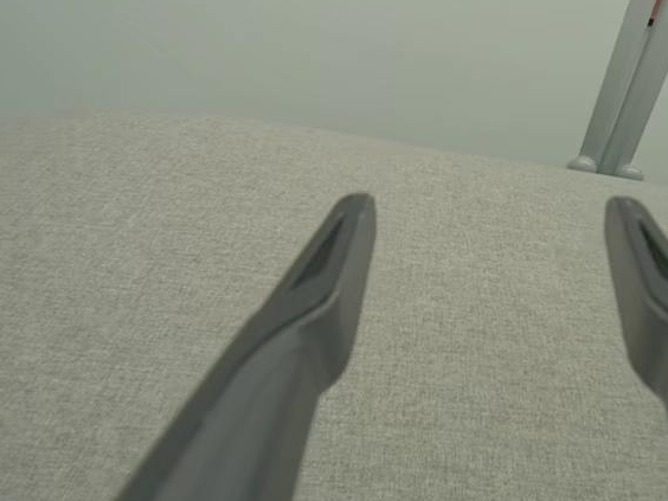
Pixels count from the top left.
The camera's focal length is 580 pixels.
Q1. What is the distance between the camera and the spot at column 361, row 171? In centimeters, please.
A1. approx. 38.6 centimeters

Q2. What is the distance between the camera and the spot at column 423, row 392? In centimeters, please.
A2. approx. 24.3 centimeters

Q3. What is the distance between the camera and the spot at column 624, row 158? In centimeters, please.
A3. approx. 70.0 centimeters

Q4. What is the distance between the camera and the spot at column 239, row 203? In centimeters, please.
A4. approx. 34.7 centimeters

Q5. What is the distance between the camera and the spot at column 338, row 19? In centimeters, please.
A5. approx. 66.9 centimeters

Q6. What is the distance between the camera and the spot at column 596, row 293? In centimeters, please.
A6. approx. 29.1 centimeters

